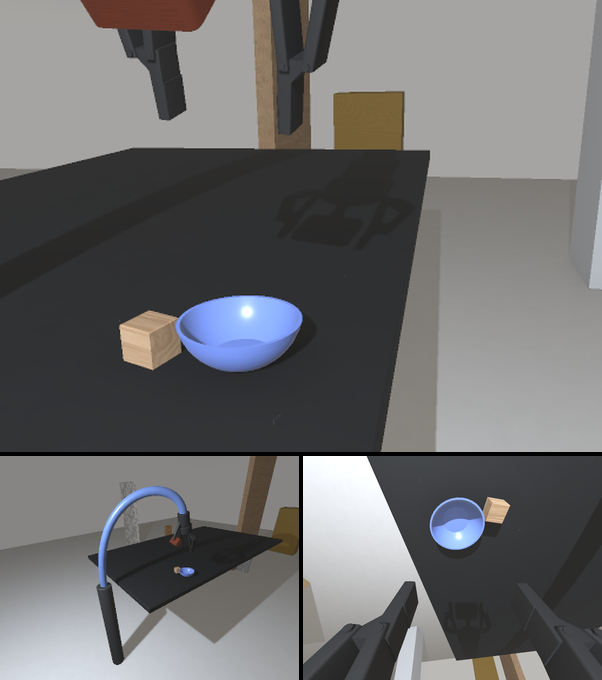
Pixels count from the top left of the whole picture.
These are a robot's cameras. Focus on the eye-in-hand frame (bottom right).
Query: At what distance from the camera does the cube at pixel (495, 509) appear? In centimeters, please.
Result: 22 centimeters.
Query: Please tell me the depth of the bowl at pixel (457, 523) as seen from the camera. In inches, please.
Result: 10 inches.
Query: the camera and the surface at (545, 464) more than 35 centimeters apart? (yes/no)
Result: No.
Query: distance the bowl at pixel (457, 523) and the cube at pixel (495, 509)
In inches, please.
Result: 3 inches.
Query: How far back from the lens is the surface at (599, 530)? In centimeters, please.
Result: 31 centimeters.
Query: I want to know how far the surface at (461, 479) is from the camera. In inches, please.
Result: 8 inches.
